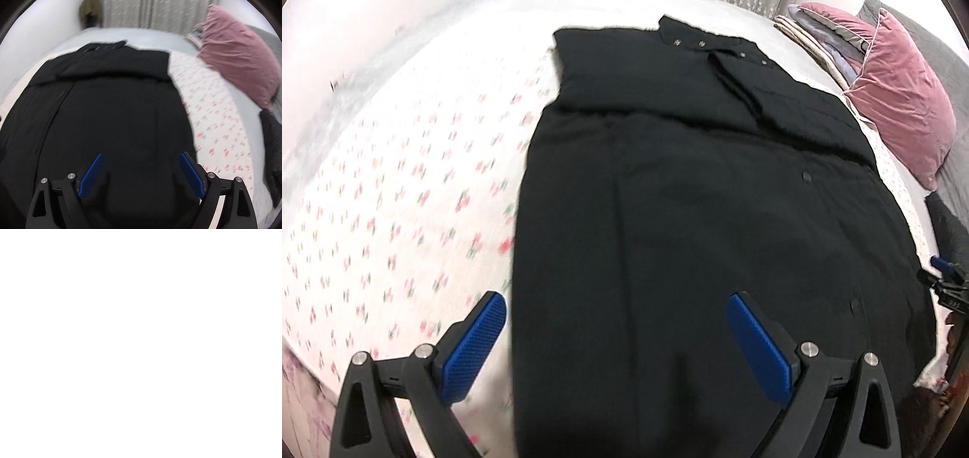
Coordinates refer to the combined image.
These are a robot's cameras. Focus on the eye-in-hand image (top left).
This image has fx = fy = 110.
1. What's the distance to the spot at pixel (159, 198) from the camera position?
I'd say 13.3cm.
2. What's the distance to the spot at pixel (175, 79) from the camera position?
I'd say 31.7cm.
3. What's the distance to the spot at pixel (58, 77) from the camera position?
I'd say 25.4cm.
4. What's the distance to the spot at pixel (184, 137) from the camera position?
I'd say 18.8cm.
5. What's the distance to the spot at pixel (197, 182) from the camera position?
I'd say 6.7cm.
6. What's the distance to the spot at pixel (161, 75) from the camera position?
I'd say 28.3cm.
